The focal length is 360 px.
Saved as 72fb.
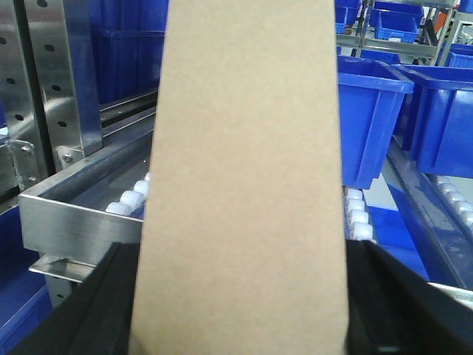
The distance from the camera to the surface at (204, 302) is 0.084 meters.
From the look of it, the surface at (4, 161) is 0.521 meters from the camera.
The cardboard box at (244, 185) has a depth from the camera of 0.088 meters.
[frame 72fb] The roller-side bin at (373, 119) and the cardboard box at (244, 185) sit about 0.505 meters from each other.
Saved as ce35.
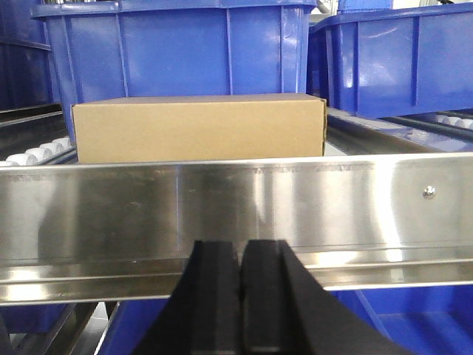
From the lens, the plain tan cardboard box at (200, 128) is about 0.332 meters away.
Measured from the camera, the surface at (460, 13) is 0.618 meters away.
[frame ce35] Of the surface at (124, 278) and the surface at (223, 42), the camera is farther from the surface at (223, 42).
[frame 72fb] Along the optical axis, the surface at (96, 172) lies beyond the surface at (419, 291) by 0.465 meters.
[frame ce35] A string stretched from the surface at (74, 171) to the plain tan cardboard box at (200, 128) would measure 0.125 meters.
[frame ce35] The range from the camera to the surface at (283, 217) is 0.254 meters.
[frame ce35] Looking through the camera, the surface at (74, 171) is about 0.237 meters away.
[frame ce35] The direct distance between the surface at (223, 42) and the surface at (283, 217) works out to 0.290 meters.
